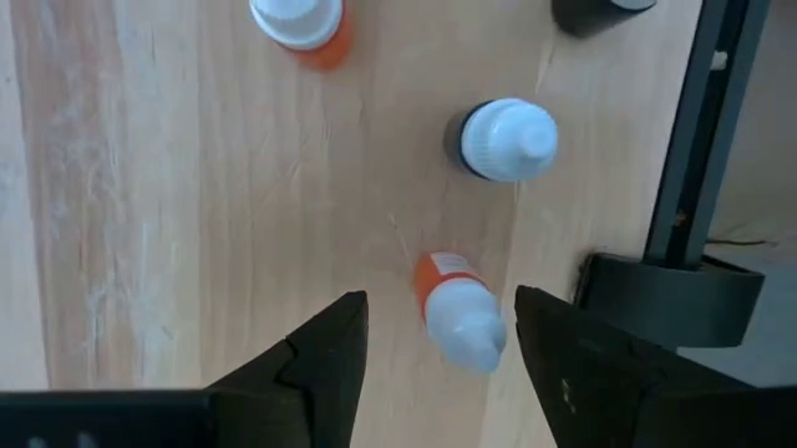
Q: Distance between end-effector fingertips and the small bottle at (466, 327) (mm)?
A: 25 mm
